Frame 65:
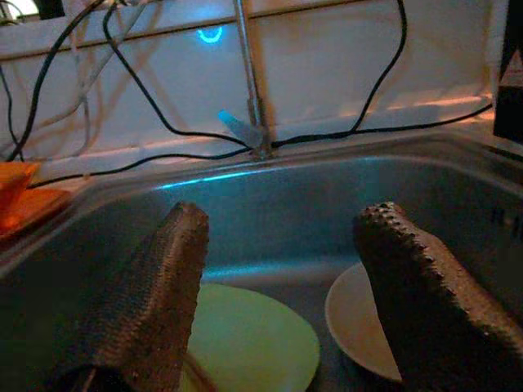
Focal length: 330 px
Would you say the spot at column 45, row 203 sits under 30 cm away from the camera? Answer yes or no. no
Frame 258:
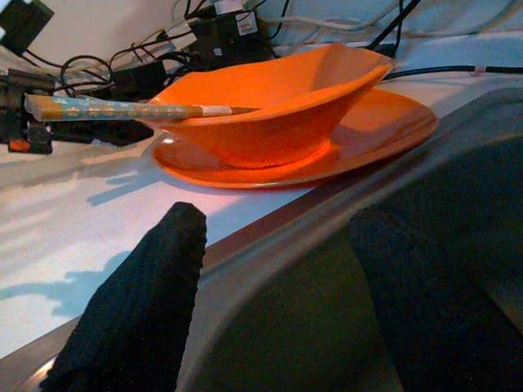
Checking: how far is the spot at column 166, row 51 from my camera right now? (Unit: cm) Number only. 69.1
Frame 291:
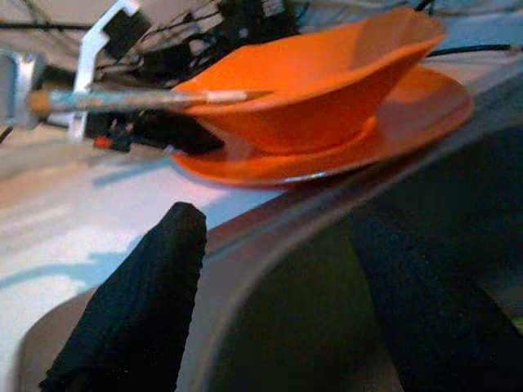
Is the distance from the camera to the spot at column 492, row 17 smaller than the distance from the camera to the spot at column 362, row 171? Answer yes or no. no
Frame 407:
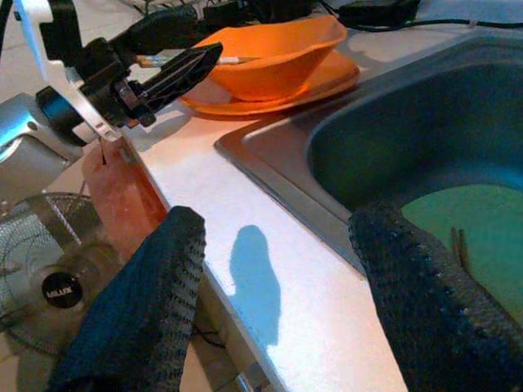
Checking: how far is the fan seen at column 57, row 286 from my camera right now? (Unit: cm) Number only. 80.8
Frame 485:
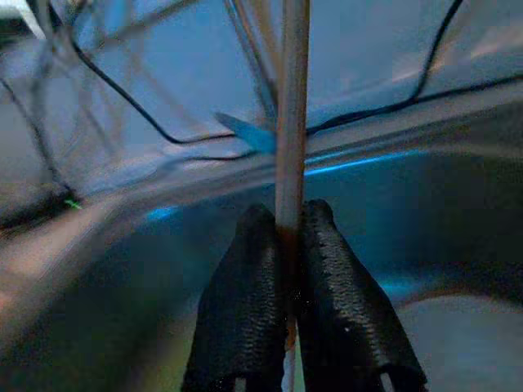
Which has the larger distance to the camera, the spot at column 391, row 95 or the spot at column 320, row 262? spot at column 391, row 95
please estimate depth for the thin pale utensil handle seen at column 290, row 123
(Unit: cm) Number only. 8.5
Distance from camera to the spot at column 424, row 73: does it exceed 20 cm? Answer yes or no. yes
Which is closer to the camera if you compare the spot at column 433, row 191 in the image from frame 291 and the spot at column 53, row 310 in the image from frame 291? spot at column 53, row 310 in the image from frame 291
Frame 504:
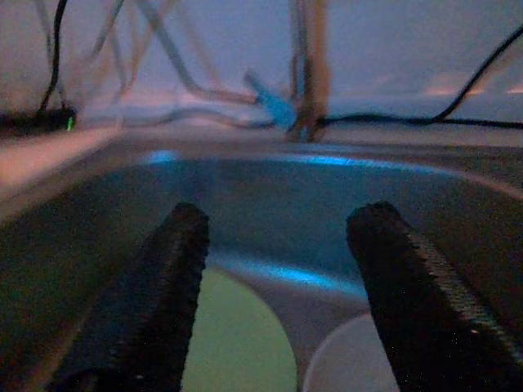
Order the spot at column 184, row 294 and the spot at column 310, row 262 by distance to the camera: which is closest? spot at column 184, row 294
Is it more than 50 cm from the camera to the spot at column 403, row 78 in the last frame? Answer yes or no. no
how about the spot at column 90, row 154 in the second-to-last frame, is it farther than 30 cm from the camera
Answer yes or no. yes
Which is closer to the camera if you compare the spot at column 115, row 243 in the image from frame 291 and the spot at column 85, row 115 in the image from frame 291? spot at column 115, row 243 in the image from frame 291
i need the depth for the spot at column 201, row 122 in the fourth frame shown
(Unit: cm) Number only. 36.9
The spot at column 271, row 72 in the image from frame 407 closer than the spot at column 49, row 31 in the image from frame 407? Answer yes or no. no
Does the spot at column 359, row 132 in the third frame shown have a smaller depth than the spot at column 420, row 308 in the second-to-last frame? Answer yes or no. yes
